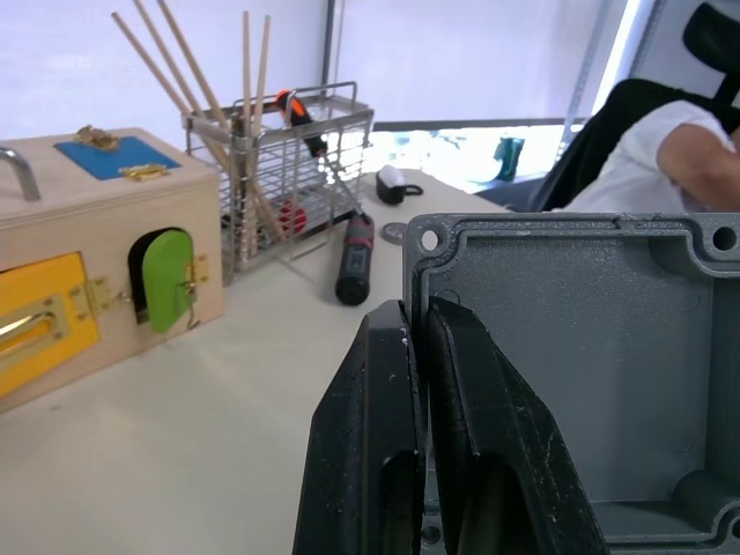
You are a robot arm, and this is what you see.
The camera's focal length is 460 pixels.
camera depth of point (354, 206):
59.8cm
farther object (point (19, 275) | point (694, 327)):
point (19, 275)
less depth (point (649, 169) vs point (713, 510)):
point (713, 510)
point (628, 417) distance from viewpoint:
11.1cm
point (63, 345) camera distance:
32.2cm
true distance point (628, 417) to point (694, 327):
2.7cm
estimated 3D distance, point (354, 206) to point (713, 510):
52.5cm
